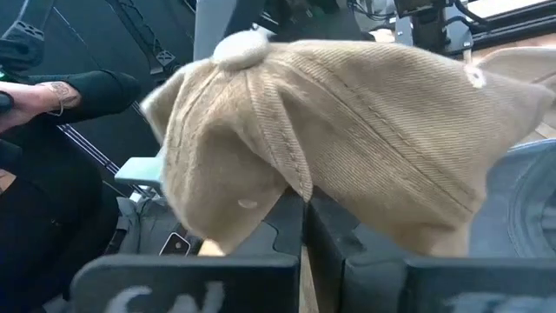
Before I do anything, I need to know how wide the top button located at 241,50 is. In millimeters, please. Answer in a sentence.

The physical width of the top button located at 241,50 comes out to 22mm.

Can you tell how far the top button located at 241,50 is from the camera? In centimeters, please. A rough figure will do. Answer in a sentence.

Looking through the camera, the top button located at 241,50 is about 10cm away.

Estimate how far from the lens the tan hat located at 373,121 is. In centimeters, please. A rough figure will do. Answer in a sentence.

Measured from the camera, the tan hat located at 373,121 is 10cm away.

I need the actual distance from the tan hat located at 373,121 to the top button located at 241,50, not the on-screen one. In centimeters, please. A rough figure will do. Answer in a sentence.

In the real scene, the tan hat located at 373,121 and the top button located at 241,50 are separated by 5cm, point to point.

